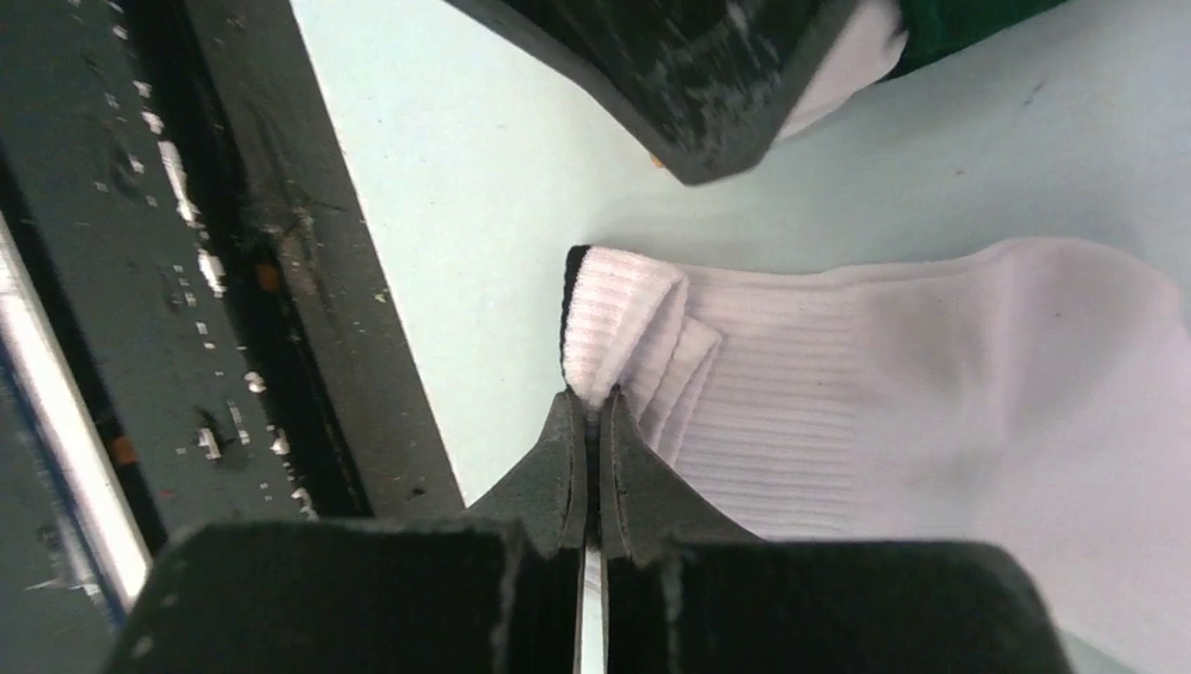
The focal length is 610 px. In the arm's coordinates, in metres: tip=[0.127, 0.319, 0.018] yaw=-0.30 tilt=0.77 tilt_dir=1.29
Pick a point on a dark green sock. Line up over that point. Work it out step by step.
Dark green sock: pixel (936, 28)
Spot straight below the gripper: (595, 397)
Offset right in the picture ≈ 0.072 m
Offset up in the picture ≈ 0.084 m
Picture right, in the arm's axes = (cos(yaw), sin(yaw)) = (cos(-0.30), sin(-0.30)) = (0.955, -0.296)
Picture up, in the arm's axes = (-sin(yaw), cos(yaw)) = (0.296, 0.955)
Move = offset right × picture right + offset up × picture up = 0.072 × (0.955, -0.296) + 0.084 × (0.296, 0.955) = (0.094, 0.059) m
Target = tip + move = (0.127, 0.319) + (0.094, 0.059) = (0.221, 0.378) m
Length of the move = √(0.094² + 0.059²) = 0.111 m
Lined up before the move (within 0.02 m)? 0.111 ≥ 0.02, so no
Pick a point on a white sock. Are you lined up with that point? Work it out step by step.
White sock: pixel (940, 399)
Spot straight below the gripper: (595, 397)
Offset right in the picture ≈ 0.088 m
Offset up in the picture ≈ 0.001 m
Picture right, in the arm's axes = (cos(yaw), sin(yaw)) = (cos(-0.30), sin(-0.30)) = (0.955, -0.296)
Picture up, in the arm's axes = (-sin(yaw), cos(yaw)) = (0.296, 0.955)
Move = offset right × picture right + offset up × picture up = 0.088 × (0.955, -0.296) + 0.001 × (0.296, 0.955) = (0.084, -0.025) m
Target = tip + move = (0.127, 0.319) + (0.084, -0.025) = (0.211, 0.294) m
Length of the move = √(0.084² + (-0.025)²) = 0.088 m
Lined up (within 0.02 m)? 0.088 ≥ 0.02, so no
